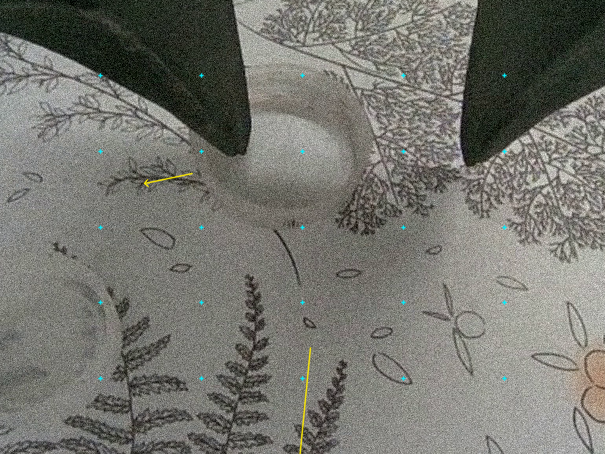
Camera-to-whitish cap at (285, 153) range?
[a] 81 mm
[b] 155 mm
[b] 155 mm
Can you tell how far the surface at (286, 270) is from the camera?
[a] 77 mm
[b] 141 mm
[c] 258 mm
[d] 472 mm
[b] 141 mm
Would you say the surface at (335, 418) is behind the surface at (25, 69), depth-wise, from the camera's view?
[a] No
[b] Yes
[a] No
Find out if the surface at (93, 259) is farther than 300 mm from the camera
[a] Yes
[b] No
[b] No
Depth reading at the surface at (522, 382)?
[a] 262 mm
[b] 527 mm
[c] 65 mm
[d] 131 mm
[d] 131 mm
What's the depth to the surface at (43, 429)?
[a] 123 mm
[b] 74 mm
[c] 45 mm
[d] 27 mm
[a] 123 mm
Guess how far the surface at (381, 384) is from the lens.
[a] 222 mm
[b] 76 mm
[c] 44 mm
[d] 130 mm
[d] 130 mm
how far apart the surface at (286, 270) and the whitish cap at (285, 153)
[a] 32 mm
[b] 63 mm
[a] 32 mm
